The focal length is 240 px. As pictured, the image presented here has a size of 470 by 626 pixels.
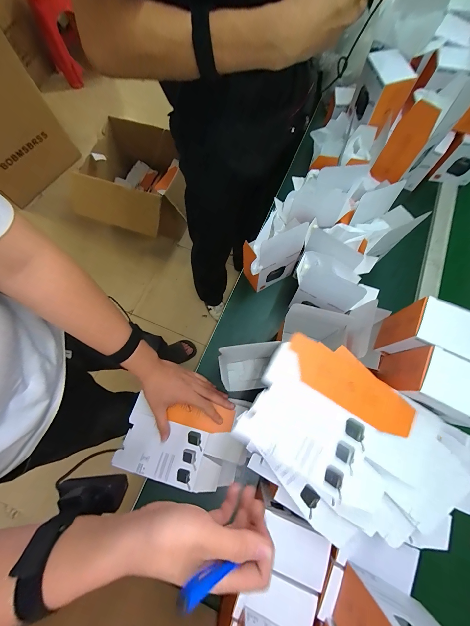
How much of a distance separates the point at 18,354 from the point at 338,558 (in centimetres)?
52.6

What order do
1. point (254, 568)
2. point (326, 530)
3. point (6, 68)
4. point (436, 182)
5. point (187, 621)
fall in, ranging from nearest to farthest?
point (254, 568)
point (326, 530)
point (187, 621)
point (436, 182)
point (6, 68)

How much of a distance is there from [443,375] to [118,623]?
1.707 feet

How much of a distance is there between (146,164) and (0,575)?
1.772 meters

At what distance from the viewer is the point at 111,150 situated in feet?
4.902

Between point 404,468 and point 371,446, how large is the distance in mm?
46

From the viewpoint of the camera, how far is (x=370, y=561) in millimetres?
322

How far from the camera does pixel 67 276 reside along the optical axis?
0.296 metres

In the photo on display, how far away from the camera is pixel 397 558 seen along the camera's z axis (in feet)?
1.051

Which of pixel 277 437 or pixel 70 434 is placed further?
pixel 70 434

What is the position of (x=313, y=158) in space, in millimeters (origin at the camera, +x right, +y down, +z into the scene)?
(184, -361, 567)

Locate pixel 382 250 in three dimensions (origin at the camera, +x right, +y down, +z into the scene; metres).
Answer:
(0.295, -0.125, 0.483)

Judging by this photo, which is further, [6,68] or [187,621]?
[6,68]

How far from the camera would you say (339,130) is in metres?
0.533

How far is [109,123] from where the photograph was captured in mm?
1433

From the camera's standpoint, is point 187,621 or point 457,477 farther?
point 187,621

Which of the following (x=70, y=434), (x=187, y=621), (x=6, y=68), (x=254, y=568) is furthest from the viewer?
(x=6, y=68)

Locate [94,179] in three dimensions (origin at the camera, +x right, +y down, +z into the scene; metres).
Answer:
(-0.684, -0.647, 1.175)

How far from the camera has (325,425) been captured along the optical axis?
310mm

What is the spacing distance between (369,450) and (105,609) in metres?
0.410

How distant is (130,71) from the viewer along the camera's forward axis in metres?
0.334

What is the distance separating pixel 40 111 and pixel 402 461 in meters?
2.129

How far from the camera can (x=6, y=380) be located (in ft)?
1.067
